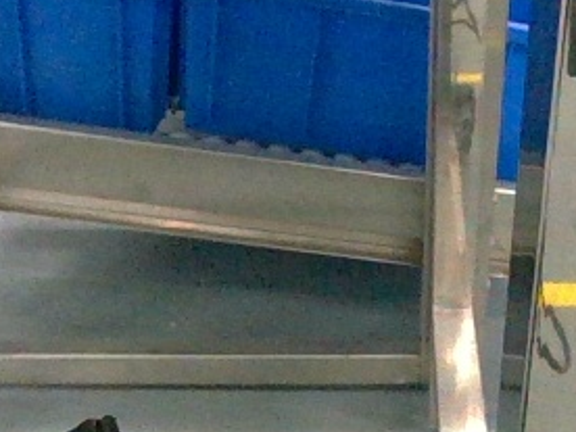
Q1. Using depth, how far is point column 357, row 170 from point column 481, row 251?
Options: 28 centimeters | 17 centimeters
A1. 17 centimeters

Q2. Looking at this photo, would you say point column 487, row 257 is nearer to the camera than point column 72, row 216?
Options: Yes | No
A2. Yes

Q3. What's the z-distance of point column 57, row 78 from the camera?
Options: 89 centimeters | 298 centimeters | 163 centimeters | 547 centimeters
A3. 89 centimeters

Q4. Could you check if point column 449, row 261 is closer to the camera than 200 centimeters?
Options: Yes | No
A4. Yes

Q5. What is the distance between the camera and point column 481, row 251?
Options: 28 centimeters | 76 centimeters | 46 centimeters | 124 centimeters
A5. 76 centimeters

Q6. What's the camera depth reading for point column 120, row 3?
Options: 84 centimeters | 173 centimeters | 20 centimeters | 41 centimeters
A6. 84 centimeters

